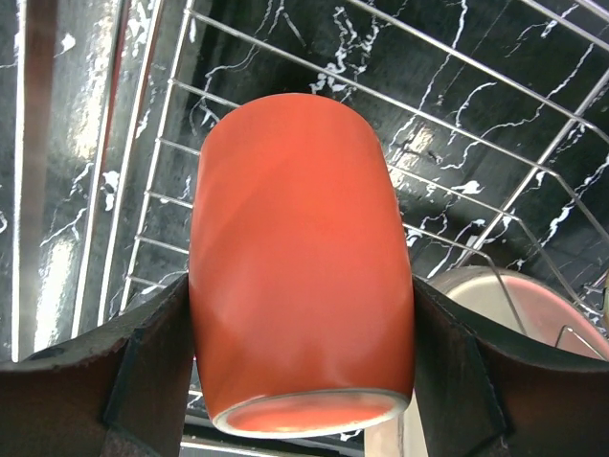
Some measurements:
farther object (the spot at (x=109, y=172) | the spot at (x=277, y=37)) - The spot at (x=109, y=172)
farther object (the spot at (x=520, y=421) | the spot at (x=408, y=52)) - The spot at (x=408, y=52)
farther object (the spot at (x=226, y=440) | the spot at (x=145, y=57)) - The spot at (x=226, y=440)
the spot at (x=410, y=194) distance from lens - 240 mm
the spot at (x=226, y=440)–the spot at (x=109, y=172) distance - 295 mm
